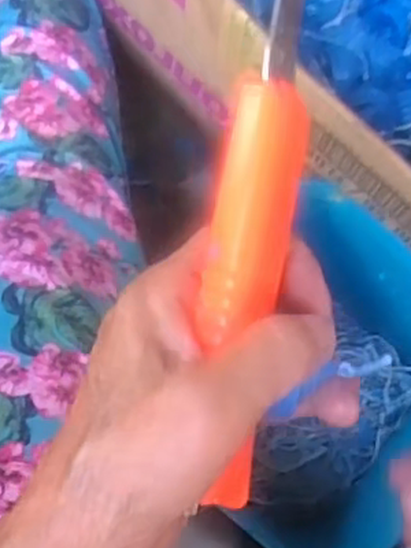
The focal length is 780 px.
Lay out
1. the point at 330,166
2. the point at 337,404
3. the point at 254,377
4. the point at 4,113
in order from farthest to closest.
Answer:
the point at 4,113
the point at 330,166
the point at 337,404
the point at 254,377

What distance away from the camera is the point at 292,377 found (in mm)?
208

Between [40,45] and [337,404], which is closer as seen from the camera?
[337,404]

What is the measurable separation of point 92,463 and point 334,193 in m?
0.30

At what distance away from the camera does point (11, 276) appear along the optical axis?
0.43m

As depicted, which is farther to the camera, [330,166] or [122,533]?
[330,166]

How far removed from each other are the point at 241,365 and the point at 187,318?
1.16 inches

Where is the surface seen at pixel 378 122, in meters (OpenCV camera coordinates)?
(0.119, -0.102, 0.544)

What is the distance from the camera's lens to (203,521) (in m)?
0.44

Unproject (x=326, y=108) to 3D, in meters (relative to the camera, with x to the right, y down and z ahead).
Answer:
(0.062, -0.084, 0.409)

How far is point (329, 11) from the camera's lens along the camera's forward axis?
1.830 feet

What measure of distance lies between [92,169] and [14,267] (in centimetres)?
9.4

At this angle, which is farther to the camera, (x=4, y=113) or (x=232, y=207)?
(x=4, y=113)

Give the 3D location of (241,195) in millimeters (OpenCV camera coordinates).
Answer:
(10, -22, 222)

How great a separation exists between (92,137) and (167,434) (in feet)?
1.14

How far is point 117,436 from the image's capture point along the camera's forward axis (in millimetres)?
204

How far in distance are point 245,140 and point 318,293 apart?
2.14 inches

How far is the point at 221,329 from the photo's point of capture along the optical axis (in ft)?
0.74

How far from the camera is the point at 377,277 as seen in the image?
506 millimetres

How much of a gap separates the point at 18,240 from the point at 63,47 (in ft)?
0.56

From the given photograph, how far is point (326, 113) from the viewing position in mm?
410

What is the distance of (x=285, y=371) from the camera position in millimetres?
207

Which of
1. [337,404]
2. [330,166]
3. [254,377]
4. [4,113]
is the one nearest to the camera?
[254,377]
